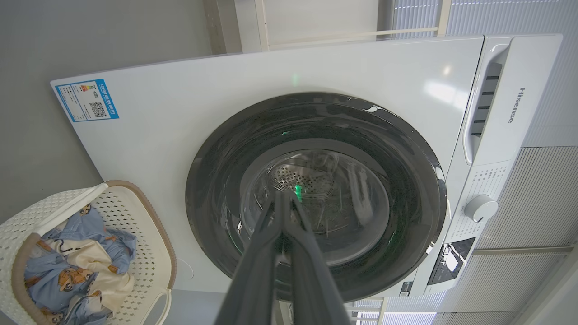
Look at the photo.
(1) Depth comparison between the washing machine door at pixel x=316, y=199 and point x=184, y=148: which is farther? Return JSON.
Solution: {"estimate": "washing machine door at pixel x=316, y=199"}
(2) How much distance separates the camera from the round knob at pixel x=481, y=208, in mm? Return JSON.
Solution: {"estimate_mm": 381}
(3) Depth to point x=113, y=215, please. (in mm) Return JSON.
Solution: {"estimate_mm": 414}
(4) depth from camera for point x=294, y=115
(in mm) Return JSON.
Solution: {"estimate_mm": 300}
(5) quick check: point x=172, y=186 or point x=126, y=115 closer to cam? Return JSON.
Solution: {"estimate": "point x=126, y=115"}
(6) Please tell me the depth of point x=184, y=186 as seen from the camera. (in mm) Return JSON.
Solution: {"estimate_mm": 410}
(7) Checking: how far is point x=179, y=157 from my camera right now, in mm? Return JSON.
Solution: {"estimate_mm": 377}
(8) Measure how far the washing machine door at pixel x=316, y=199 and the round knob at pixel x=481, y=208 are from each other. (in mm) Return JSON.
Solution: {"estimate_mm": 295}
